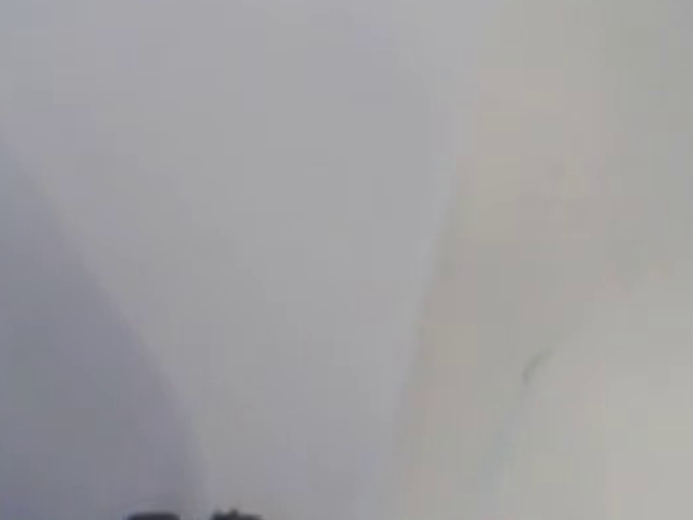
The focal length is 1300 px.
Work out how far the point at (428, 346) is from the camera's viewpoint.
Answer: 0.155 metres
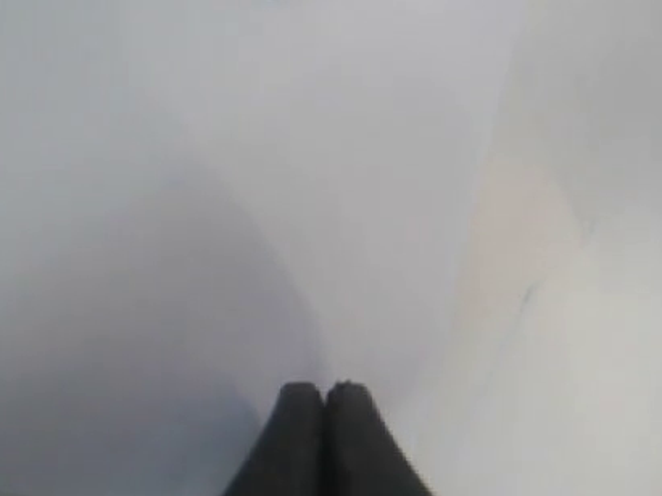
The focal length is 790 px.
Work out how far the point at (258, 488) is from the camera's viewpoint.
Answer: 0.086 metres
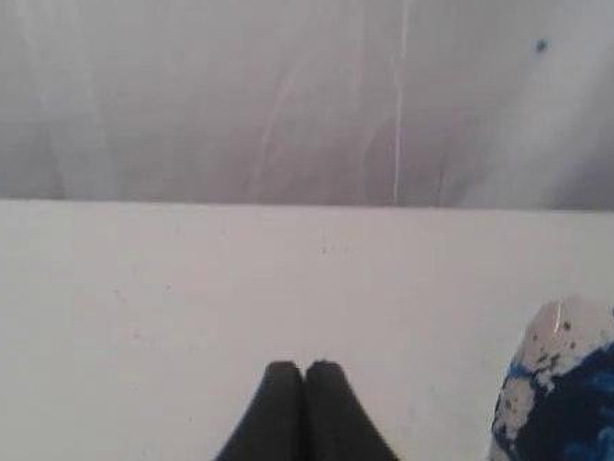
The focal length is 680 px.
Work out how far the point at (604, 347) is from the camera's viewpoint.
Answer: 0.486 metres
